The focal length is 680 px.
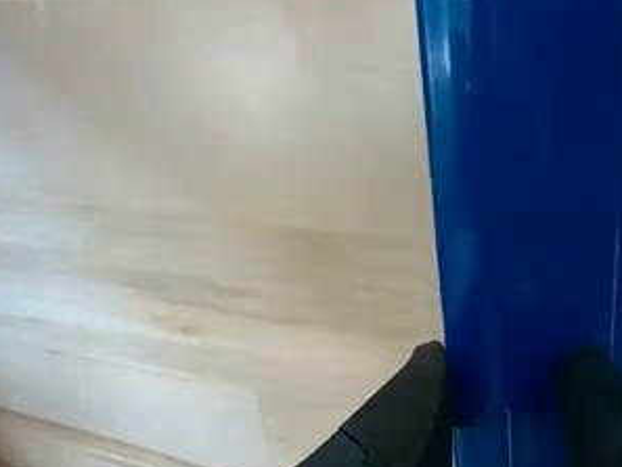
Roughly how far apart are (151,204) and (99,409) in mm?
85

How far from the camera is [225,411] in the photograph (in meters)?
0.177

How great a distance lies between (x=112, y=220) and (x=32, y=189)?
26mm

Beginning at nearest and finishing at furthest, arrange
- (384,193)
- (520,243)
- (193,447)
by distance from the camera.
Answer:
(520,243)
(384,193)
(193,447)

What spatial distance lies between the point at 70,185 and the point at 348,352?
78mm

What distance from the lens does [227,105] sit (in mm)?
133

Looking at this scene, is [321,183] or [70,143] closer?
[321,183]

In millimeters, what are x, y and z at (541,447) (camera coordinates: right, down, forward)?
(36, 33, 100)

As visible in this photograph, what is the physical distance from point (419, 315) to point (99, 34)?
0.084 metres

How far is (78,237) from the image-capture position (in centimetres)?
18.0

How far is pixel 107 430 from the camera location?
0.216 metres

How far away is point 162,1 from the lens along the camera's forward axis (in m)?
0.132

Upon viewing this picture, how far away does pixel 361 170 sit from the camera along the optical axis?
121mm

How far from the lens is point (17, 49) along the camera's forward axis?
0.531 feet

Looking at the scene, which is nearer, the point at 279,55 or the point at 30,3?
the point at 279,55

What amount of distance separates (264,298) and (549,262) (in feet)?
0.240

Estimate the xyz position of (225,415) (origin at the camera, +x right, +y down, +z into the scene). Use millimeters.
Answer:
(-21, 46, 178)

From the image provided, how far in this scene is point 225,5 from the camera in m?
0.124

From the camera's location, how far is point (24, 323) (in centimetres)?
21.5

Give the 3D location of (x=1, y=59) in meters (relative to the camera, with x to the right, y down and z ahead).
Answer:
(-0.067, -0.038, 0.167)

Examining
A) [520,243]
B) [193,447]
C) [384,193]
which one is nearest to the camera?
[520,243]

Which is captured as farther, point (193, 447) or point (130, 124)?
point (193, 447)
